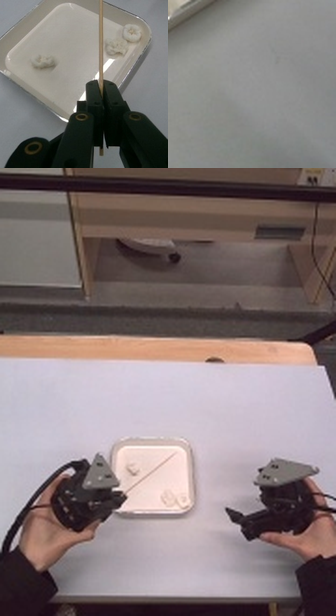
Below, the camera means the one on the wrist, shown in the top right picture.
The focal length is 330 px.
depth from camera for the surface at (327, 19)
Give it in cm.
~18.4 centimeters
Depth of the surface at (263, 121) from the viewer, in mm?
~153 millimeters
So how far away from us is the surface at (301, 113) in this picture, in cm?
~15.6 centimeters
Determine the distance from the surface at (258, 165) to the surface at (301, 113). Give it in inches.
~1.3 inches
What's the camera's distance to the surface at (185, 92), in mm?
~157 millimeters
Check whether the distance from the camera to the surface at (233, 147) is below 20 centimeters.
yes
